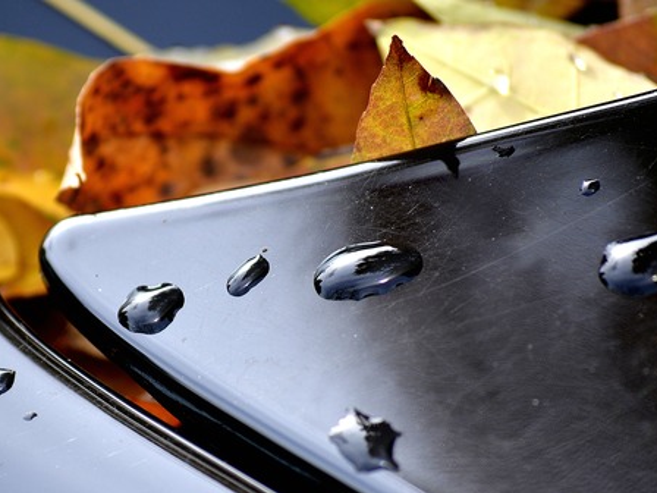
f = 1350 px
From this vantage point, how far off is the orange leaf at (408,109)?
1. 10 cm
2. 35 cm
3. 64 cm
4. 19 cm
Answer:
1
